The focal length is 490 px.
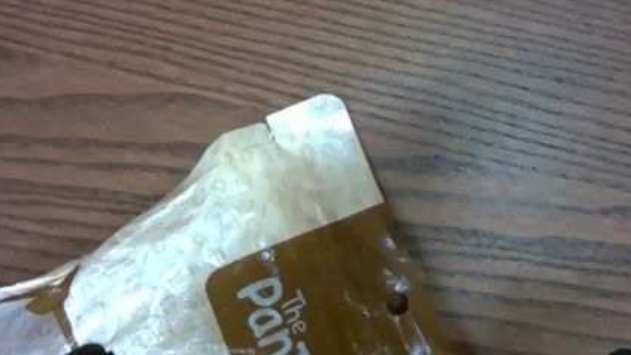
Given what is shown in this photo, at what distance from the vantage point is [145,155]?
19.8 cm

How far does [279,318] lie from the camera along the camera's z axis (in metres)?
0.154

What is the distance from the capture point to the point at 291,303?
156 millimetres

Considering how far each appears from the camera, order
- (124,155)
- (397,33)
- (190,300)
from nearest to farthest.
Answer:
(190,300), (397,33), (124,155)

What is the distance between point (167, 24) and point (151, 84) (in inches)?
0.95

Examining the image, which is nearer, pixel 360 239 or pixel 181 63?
pixel 360 239

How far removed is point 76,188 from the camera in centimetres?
20.3

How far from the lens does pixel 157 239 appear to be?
161mm

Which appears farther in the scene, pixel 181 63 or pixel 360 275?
pixel 181 63

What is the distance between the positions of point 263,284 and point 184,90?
85 mm

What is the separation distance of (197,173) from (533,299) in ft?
0.417

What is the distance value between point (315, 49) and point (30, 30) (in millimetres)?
117

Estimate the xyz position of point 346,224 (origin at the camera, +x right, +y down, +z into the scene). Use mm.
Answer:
(11, 16, 165)

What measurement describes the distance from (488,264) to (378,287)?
0.043 metres

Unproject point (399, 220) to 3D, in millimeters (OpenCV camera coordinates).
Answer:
(31, 16, 176)

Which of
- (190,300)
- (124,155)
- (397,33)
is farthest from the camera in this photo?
(124,155)

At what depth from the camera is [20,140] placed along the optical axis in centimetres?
20.9

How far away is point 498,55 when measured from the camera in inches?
6.73

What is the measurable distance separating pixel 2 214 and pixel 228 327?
0.388ft

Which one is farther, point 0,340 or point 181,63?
point 181,63

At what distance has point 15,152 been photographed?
20.9 cm

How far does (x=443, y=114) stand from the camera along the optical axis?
174 millimetres

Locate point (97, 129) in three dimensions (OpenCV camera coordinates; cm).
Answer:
(-8.5, -1.9, 20.2)
